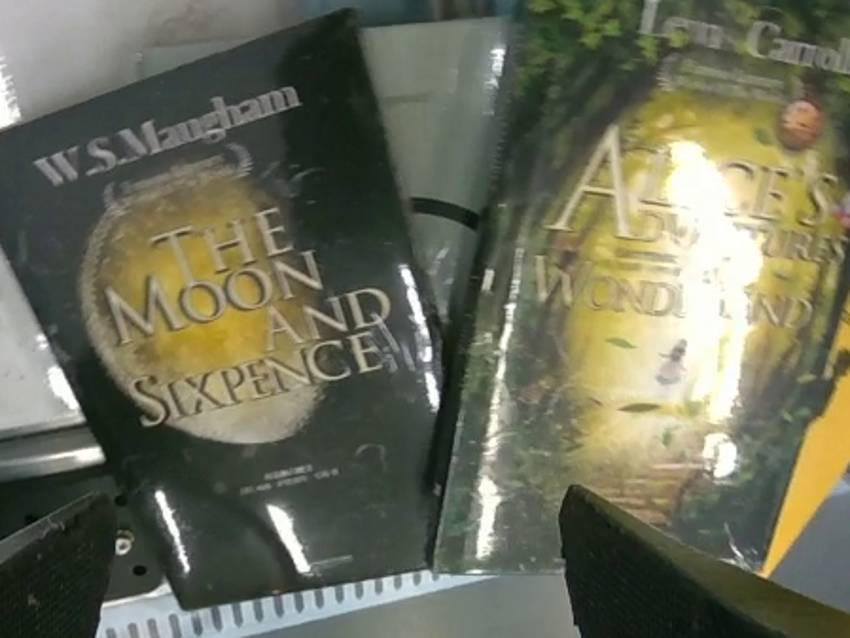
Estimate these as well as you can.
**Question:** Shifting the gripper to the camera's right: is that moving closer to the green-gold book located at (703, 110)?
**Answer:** yes

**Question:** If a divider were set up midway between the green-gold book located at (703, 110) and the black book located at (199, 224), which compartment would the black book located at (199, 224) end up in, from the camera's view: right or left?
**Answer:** left

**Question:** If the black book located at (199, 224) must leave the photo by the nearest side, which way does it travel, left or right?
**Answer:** left

